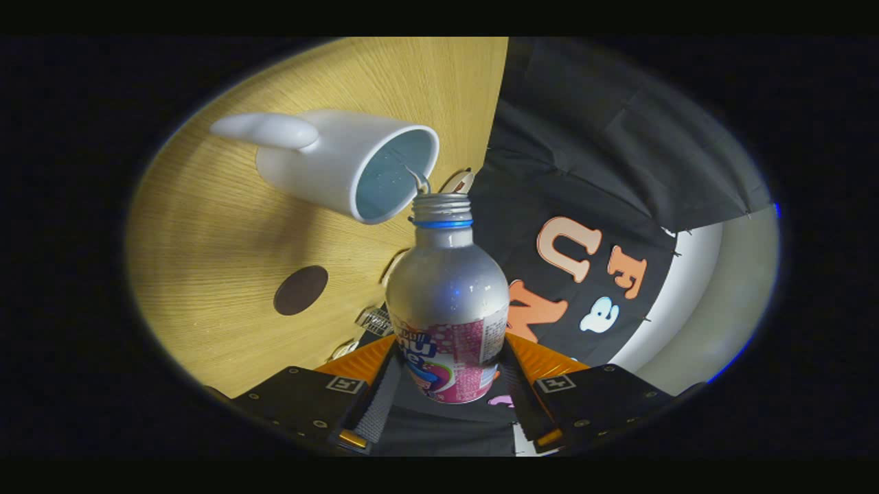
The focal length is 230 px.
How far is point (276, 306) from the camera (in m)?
0.253
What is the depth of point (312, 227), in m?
0.259
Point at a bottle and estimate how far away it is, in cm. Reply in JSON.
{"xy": [448, 302], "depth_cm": 9.1}
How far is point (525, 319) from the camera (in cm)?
81.7
